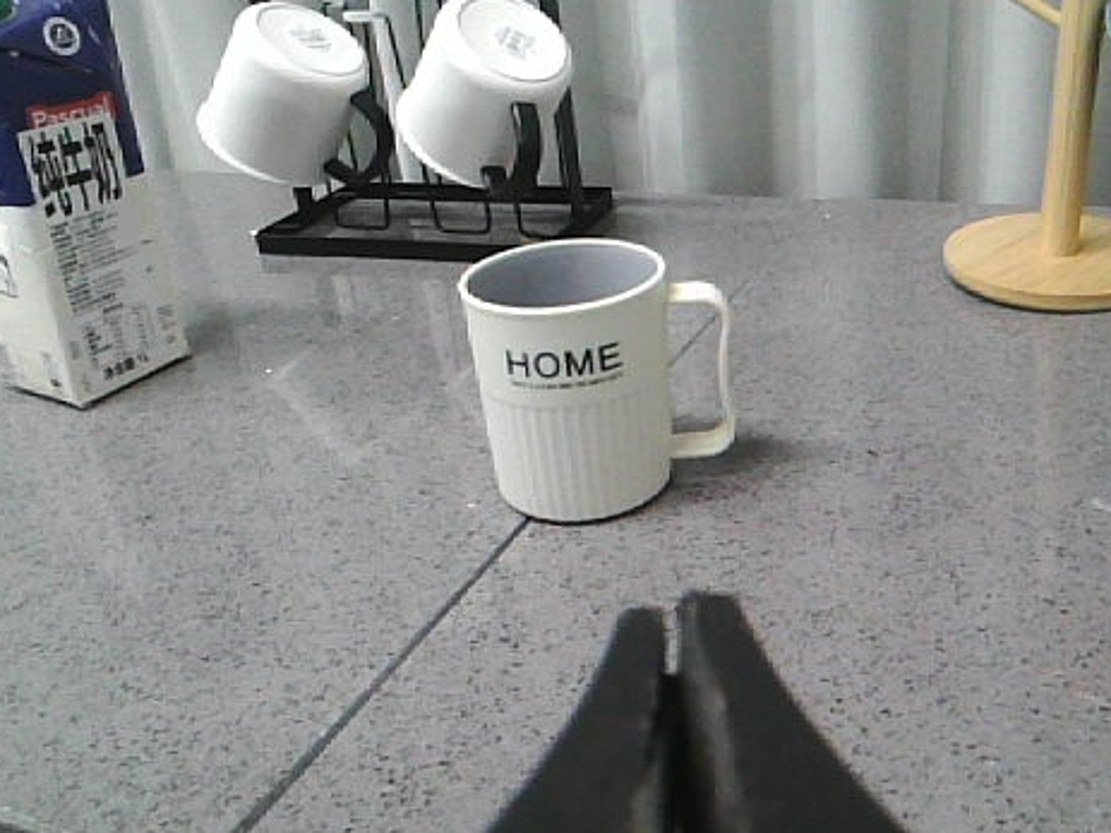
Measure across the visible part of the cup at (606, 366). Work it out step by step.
True span: about 11.6 cm
Edges: (582, 240), (634, 508)
Apparent span = sqrt((634 - 582)^2 + (508 - 240)^2) = 273 px
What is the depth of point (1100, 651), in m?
0.39
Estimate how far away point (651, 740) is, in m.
0.09
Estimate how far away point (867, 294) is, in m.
0.68
